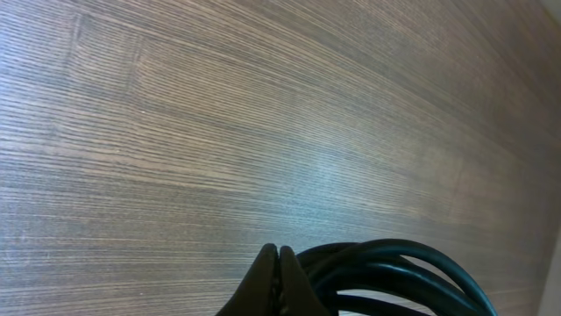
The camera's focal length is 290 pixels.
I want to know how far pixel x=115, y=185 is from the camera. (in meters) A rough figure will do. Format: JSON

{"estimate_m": 0.20}

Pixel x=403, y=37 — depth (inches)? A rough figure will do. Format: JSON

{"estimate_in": 13}

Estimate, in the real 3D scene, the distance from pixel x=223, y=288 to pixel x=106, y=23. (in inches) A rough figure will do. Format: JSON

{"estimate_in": 9}

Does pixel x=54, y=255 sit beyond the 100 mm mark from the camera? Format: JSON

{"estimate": true}

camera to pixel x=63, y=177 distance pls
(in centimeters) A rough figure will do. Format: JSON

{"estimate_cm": 19}

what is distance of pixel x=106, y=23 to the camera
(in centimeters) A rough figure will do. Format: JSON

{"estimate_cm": 19}

